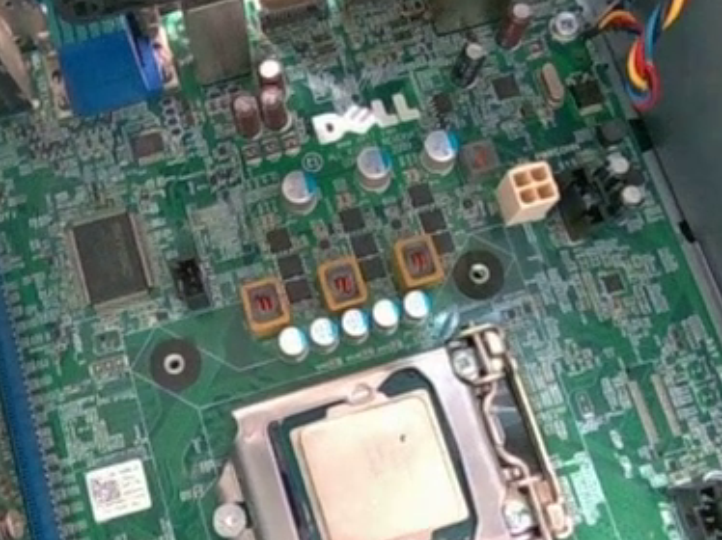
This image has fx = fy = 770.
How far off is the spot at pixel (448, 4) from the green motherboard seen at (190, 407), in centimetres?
11.6
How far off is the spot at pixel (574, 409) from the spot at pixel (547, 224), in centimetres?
4.5
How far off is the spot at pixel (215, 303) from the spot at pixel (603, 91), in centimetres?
11.1
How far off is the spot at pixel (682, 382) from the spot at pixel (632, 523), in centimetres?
3.5
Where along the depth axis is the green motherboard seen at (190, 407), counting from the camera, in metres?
0.171
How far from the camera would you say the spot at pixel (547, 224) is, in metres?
0.190
